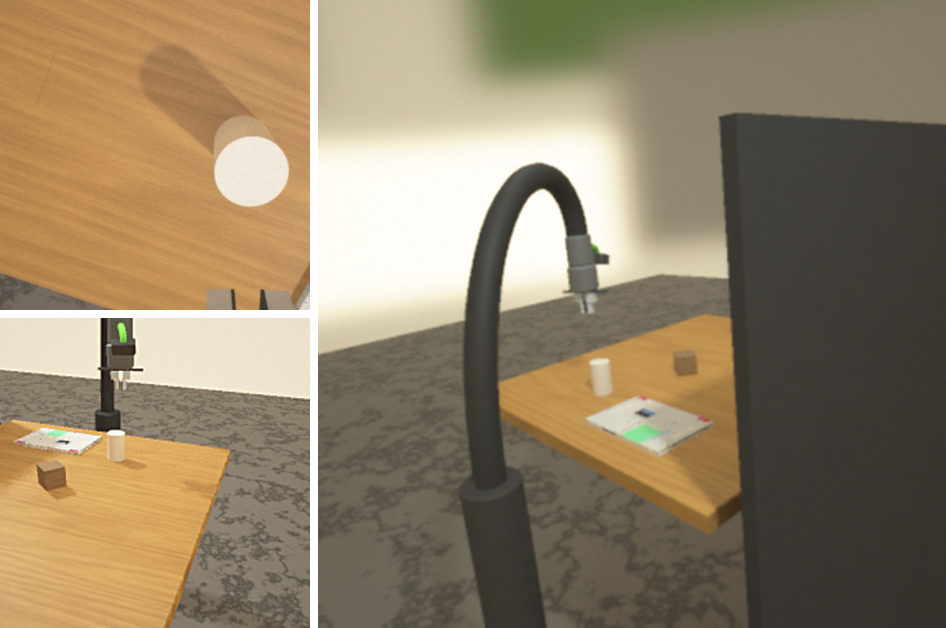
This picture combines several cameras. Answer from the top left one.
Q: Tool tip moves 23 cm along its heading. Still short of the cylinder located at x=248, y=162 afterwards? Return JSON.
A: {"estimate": false}
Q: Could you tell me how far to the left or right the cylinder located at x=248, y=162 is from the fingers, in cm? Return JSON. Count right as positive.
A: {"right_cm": 1.0}
